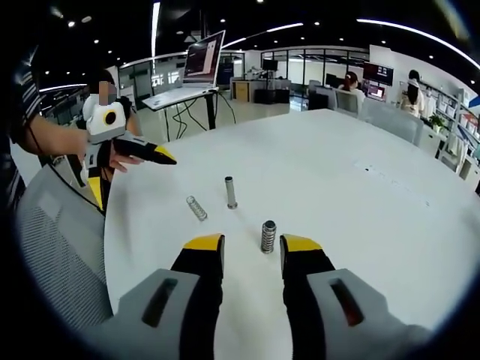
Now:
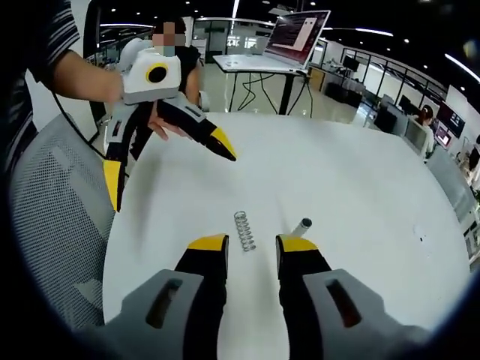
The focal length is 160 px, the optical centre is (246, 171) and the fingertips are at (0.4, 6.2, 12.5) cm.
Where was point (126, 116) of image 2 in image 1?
[95, 151]
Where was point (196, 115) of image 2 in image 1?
[141, 141]
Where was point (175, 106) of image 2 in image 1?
[125, 139]
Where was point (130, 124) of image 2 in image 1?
[99, 157]
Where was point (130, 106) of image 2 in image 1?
[96, 145]
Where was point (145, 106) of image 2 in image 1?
[106, 144]
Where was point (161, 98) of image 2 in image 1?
[115, 136]
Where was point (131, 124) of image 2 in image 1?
[100, 157]
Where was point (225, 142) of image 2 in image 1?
[166, 152]
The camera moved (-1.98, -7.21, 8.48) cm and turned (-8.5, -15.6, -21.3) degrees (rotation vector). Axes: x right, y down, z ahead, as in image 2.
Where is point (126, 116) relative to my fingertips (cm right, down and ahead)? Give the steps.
Match in image 1: (95, 151)
Lens distortion: too large to triangulate
Depth ≈ 13.7 cm
Right of the camera ≈ -13.9 cm
Down from the camera ≈ -6.3 cm
From the fingertips = (right, down, depth) - fingertips = (-13.9, -6.3, 13.7) - (0.4, 6.2, 12.5) = (-14.3, -12.5, 1.2) cm
Between the fingers? no
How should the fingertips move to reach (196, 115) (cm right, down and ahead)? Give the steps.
Match in image 1: (141, 141)
Lens distortion: too large to triangulate
Depth ≈ 19.4 cm
Right of the camera ≈ -6.7 cm
Down from the camera ≈ -7.4 cm
From the fingertips = (right, down, depth) - fingertips = (-6.7, -7.4, 19.4) - (0.4, 6.2, 12.5) = (-7.1, -13.6, 6.9) cm
Between the fingers? no
